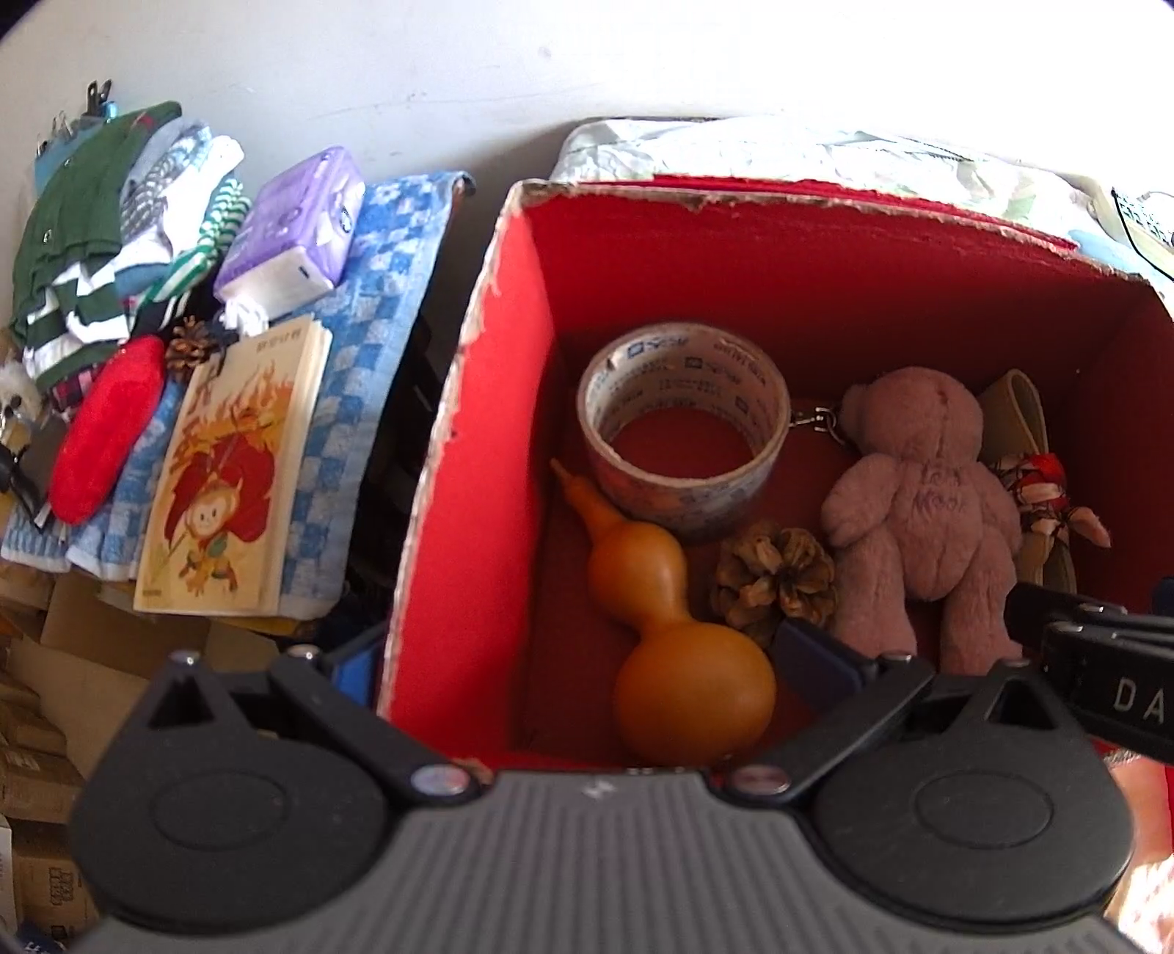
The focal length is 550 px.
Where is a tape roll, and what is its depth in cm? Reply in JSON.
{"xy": [683, 485], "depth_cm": 19.3}
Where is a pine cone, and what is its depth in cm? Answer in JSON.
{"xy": [775, 573], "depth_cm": 19.6}
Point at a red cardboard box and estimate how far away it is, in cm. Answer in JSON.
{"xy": [500, 456], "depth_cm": 17.7}
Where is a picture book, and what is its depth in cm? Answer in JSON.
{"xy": [235, 478], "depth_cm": 28.7}
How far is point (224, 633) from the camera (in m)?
1.037
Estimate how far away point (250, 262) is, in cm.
32.3
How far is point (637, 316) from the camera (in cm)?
23.3
